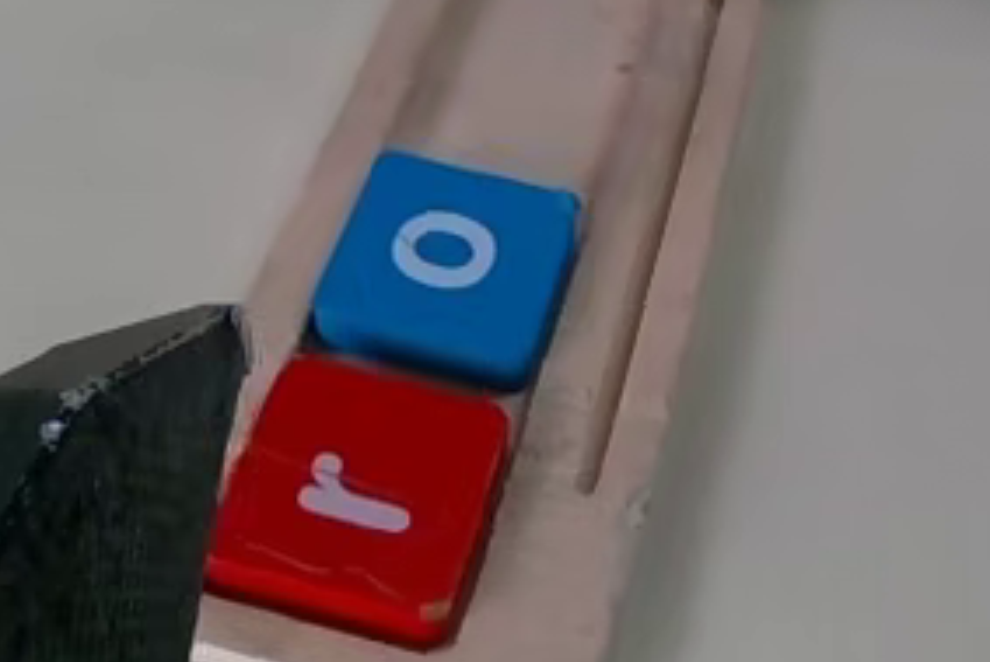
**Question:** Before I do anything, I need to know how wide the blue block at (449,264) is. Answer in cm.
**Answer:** 3.1

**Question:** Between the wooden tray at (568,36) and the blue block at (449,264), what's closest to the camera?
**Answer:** blue block

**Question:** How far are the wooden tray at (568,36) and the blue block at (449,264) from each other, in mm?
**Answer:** 59

